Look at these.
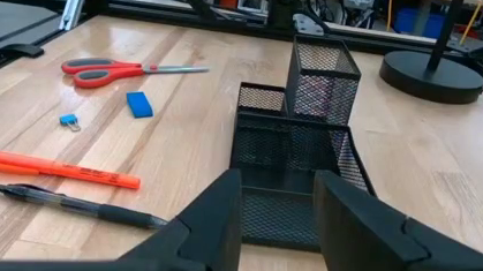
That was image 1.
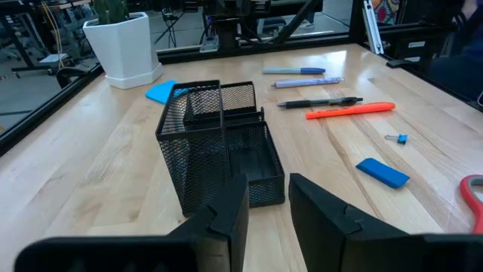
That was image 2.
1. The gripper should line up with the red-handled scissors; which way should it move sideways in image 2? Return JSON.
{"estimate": "right"}
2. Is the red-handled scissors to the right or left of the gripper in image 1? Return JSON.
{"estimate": "left"}
